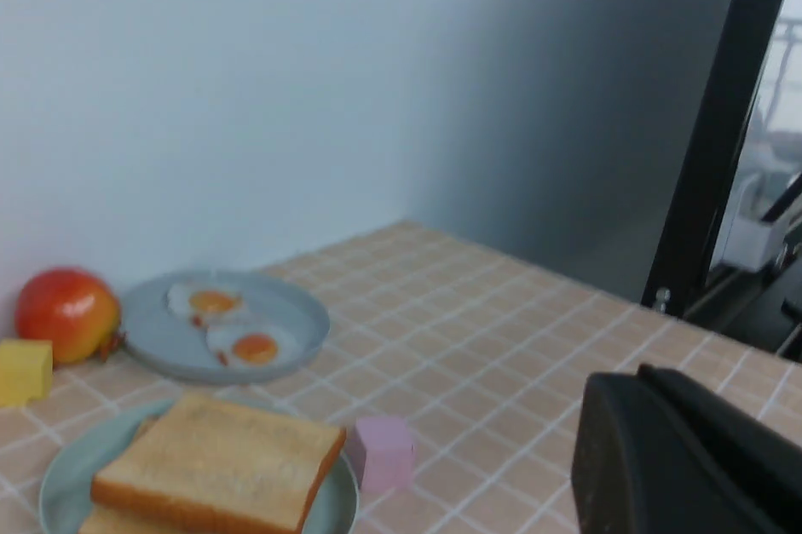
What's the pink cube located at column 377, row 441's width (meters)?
It measures about 0.04 meters.
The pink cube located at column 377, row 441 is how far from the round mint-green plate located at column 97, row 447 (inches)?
Straight line: 7 inches.
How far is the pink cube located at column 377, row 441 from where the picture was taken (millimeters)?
It's roughly 500 millimeters from the lens.
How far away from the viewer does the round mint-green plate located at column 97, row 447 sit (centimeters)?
Looks like 50 centimeters.
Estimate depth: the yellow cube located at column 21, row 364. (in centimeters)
It's about 54 centimeters away.
